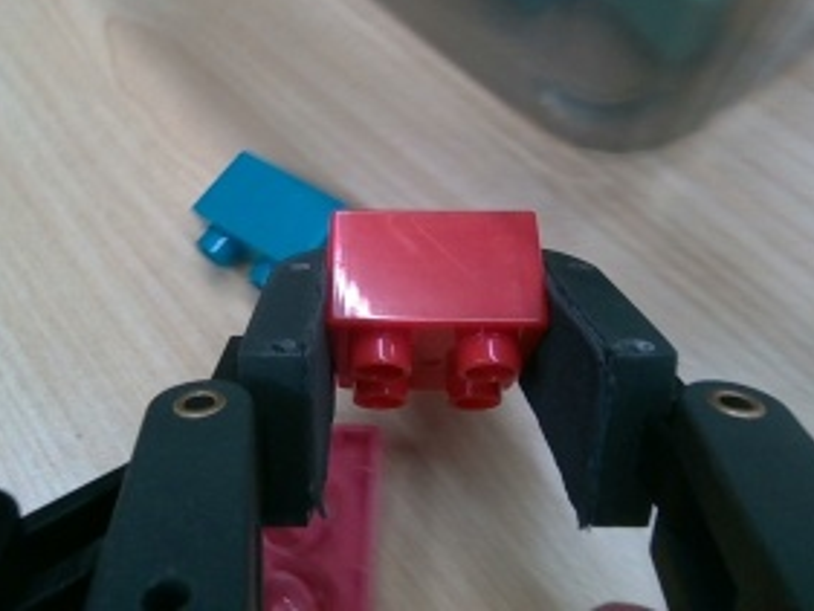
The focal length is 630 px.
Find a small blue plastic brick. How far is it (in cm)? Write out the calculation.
Position in the image: (267, 209)
Edges: (237, 265), (288, 170)
Size in pixels = sqrt((288 - 237)**2 + (265 - 170)**2) = 108 px
Physical size ~ 2.5 cm
Depth = focal length * physical size / size in pixels = 630 * 2.5 / 108 = 14.6 cm
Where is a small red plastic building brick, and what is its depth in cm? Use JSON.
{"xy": [435, 291], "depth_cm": 8.4}
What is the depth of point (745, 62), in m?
0.148
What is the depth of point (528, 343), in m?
0.087
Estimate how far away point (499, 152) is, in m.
0.157
